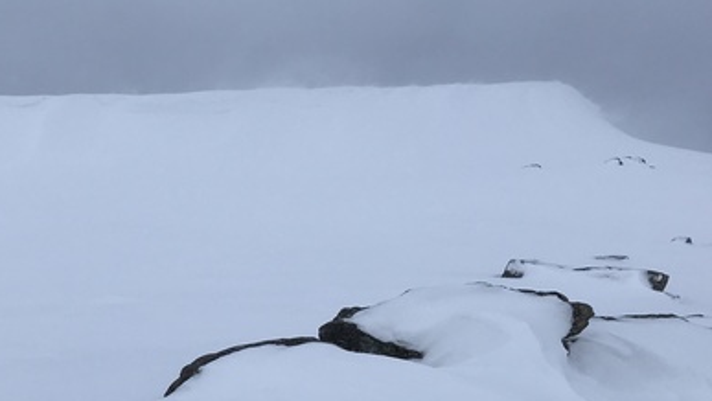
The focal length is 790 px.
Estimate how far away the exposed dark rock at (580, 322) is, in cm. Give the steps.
Opposite edges: (579, 301), (570, 349)
Physical size ≈ 31.2 cm
Size in the image = √((579 − 570)² + (349 − 301)²) = 49 px
Distance from the camera = focal length × physical size ÷ size in the image = 790 × 31.2 ÷ 49 = 503.0 cm
